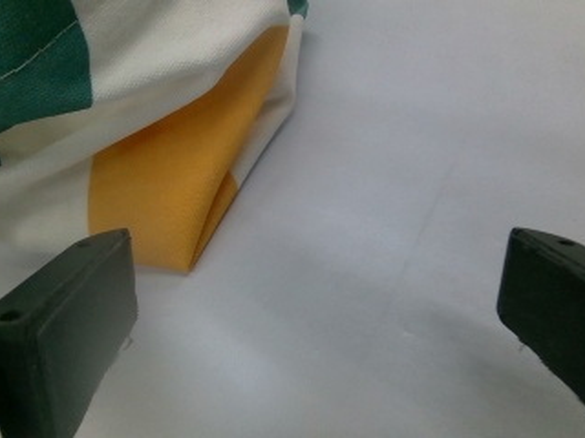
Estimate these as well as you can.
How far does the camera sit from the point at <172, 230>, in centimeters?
Depth: 14 centimeters.
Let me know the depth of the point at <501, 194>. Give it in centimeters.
Looks like 14 centimeters.
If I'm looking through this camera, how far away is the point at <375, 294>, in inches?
It's about 5 inches away.
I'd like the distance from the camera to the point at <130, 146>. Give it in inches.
Somewhere near 6 inches.
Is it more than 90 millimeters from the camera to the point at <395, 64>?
Yes
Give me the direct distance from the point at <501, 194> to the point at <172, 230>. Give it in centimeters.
12 centimeters or so.
